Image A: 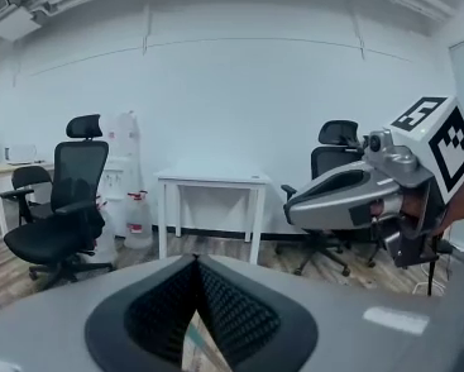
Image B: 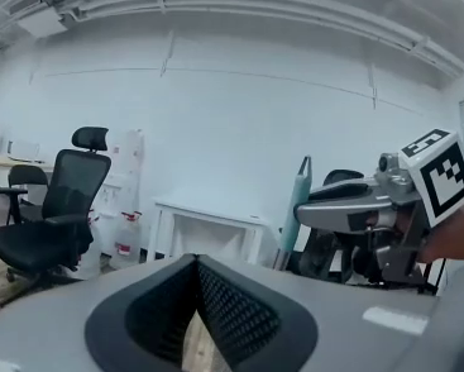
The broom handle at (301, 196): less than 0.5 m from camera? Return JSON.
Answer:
{"result": true}
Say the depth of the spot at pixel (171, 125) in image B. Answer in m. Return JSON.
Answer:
{"result_m": 1.9}
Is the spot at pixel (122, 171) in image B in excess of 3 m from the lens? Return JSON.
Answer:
{"result": false}
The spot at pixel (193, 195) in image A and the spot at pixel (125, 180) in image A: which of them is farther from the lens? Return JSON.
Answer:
{"result": "spot at pixel (193, 195) in image A"}
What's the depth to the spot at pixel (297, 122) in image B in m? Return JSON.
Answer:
{"result_m": 1.9}
